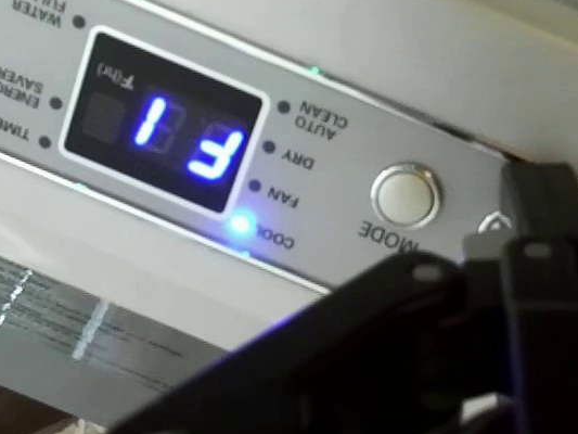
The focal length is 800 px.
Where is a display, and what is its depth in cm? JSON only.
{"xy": [161, 120], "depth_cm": 17.9}
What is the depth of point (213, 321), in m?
0.19
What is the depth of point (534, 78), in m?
0.17
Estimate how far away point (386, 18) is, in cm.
16.9
